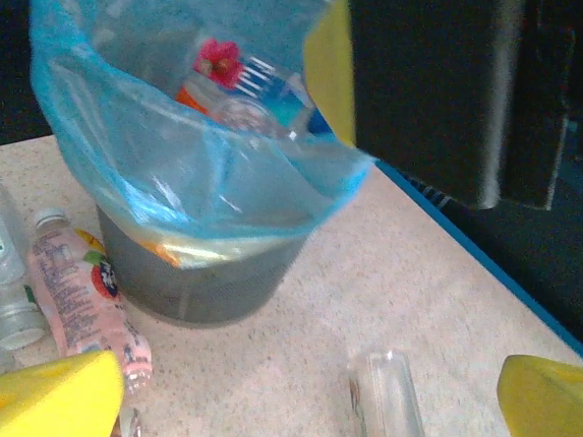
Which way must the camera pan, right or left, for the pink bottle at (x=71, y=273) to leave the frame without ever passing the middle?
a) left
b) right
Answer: b)
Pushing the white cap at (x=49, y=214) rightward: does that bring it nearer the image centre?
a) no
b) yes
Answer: b)
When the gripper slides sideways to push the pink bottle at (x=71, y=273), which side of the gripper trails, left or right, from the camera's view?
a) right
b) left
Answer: a)
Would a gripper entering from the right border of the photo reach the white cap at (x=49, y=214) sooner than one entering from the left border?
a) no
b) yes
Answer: a)
